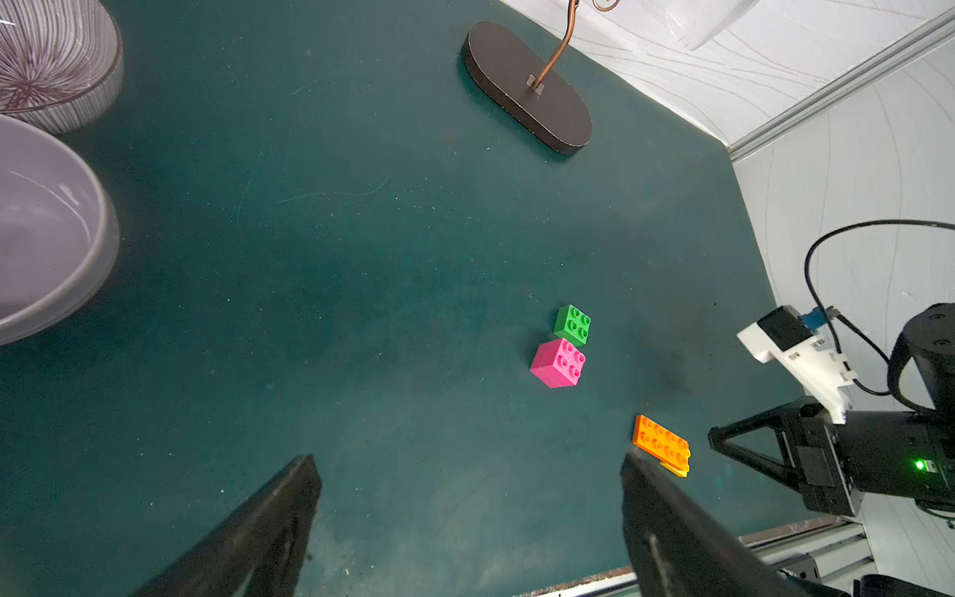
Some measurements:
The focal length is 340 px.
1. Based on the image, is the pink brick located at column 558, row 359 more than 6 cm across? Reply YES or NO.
NO
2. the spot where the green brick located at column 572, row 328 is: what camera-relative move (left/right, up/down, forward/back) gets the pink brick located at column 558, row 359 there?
Right by 2.5 cm; up by 2.3 cm; forward by 4.1 cm
